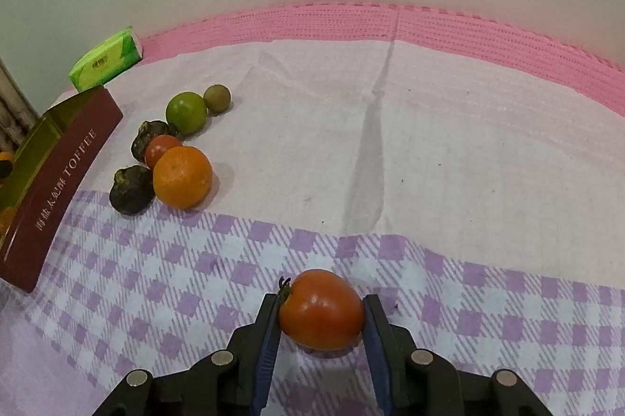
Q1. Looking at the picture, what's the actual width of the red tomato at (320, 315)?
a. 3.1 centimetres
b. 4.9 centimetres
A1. a

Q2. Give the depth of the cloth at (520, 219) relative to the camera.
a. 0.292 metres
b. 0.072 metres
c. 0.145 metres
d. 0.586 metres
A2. c

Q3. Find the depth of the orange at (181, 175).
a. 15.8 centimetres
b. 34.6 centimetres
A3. a

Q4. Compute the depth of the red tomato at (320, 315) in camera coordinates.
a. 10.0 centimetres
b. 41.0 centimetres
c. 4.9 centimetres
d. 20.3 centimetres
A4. a

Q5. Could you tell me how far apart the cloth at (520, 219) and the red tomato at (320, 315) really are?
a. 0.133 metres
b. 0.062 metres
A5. a

